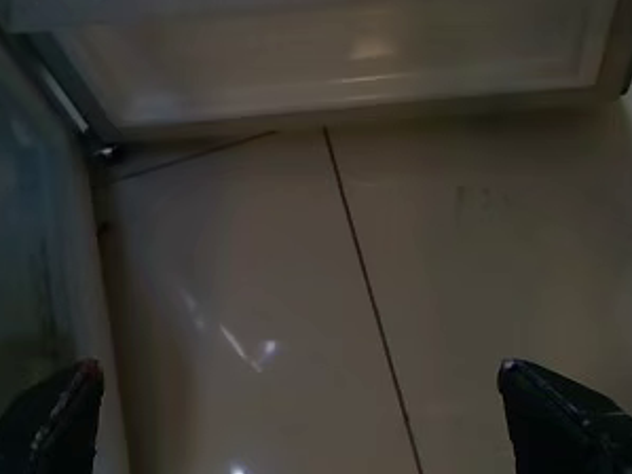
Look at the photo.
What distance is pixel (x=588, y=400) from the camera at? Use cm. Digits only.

9.6

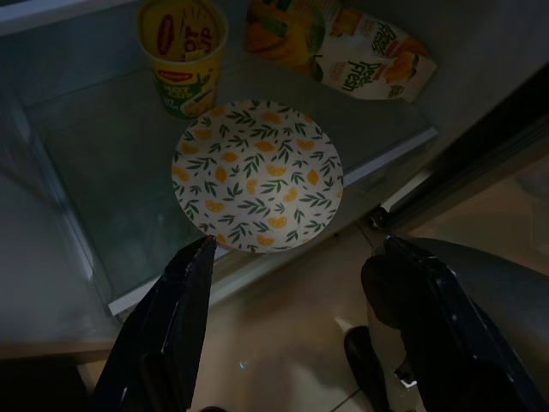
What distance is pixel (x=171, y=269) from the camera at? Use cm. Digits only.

8.5

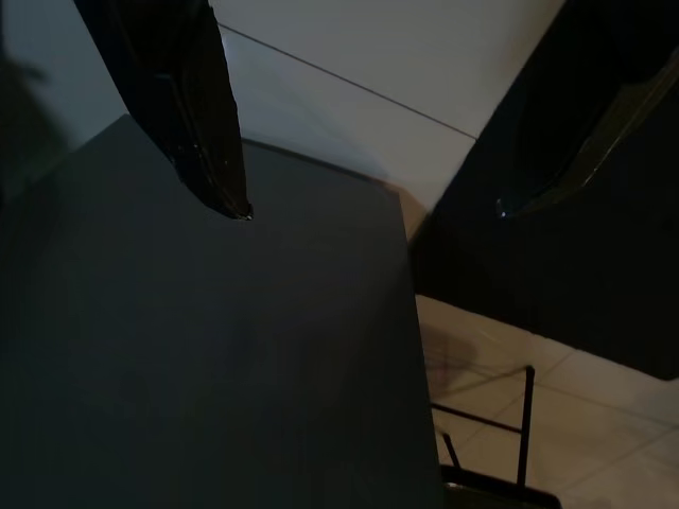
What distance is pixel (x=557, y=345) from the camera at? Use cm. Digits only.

91.9

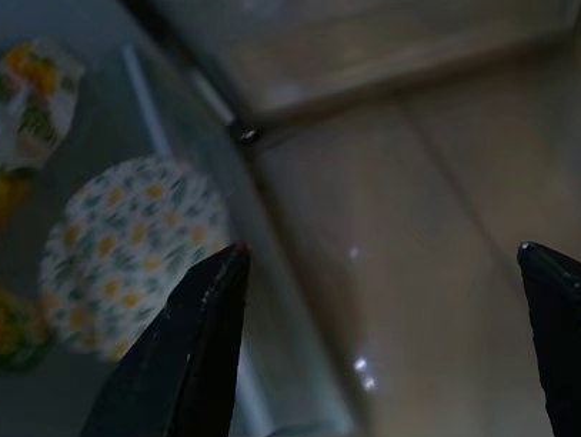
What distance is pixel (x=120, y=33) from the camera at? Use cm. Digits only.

43.1

